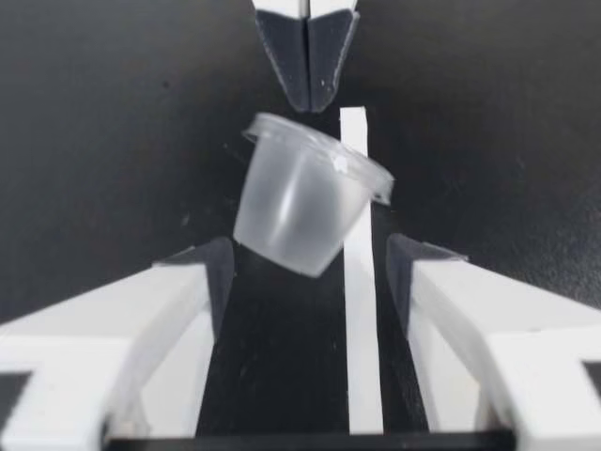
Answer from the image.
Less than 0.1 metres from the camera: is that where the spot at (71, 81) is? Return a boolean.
false
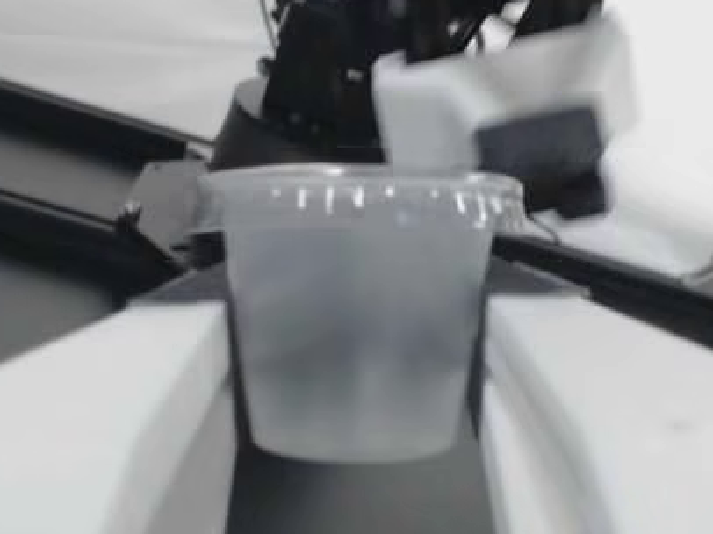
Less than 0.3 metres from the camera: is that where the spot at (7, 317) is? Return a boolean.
false
